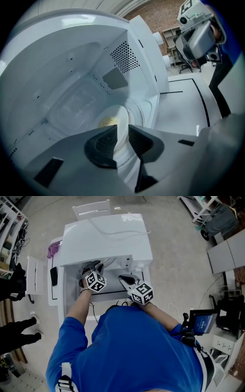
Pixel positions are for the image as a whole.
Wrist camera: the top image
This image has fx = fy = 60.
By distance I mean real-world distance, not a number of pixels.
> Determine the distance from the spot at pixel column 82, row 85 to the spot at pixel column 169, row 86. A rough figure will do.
378mm
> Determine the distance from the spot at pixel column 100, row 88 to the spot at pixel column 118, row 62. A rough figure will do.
179mm
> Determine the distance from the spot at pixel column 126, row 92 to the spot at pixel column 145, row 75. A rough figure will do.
97mm
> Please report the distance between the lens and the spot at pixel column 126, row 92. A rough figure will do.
214mm
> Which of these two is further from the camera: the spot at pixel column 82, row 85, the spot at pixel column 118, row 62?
The spot at pixel column 82, row 85
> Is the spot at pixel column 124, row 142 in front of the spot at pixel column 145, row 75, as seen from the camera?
Yes
